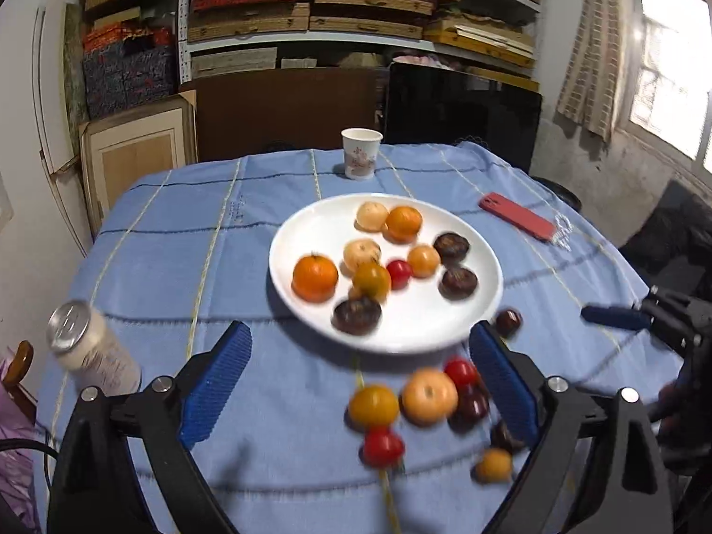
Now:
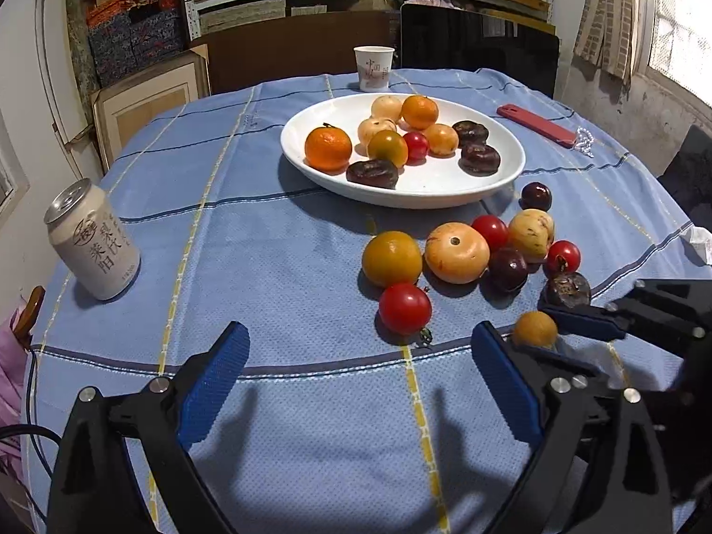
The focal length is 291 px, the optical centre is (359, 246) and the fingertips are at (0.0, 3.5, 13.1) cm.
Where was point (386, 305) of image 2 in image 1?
[368, 447]
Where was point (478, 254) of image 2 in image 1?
[447, 402]
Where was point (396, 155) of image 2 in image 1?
[380, 291]
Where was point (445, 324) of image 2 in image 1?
[416, 453]
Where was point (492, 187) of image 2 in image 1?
[467, 330]
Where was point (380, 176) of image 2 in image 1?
[366, 323]
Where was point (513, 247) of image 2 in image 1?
[479, 388]
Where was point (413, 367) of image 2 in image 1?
[390, 490]
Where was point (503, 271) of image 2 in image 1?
[469, 412]
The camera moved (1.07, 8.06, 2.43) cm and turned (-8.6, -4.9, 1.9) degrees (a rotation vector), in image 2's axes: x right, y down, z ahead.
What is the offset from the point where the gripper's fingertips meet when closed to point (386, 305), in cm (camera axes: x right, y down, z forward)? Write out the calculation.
In image 1: (368, 447)
Lens distortion: too large to triangulate
Depth by eye ≈ 15.5 cm
Right of the camera = (x − centre x) × depth ÷ focal length = (386 − 359) × 15.5 ÷ 291 = 1.4 cm
Down from the camera = (y − centre y) × depth ÷ focal length = (305 − 246) × 15.5 ÷ 291 = 3.1 cm
Offset = (right, down, depth) − fingertips = (1.4, 3.1, 15.5) − (0.0, 3.5, 13.1) = (1.4, -0.4, 2.4) cm
Would closing now pinch that exact spot? no
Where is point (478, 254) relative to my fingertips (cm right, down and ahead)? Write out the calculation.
In image 1: (447, 402)
Lens distortion: too large to triangulate
Depth by eye ≈ 17.4 cm
Right of the camera ≈ 7.5 cm
Down from the camera ≈ 0.5 cm
Offset = (right, down, depth) − fingertips = (7.5, 0.5, 17.4) − (0.0, 3.5, 13.1) = (7.5, -3.0, 4.3) cm
Would closing now pinch that exact spot? no
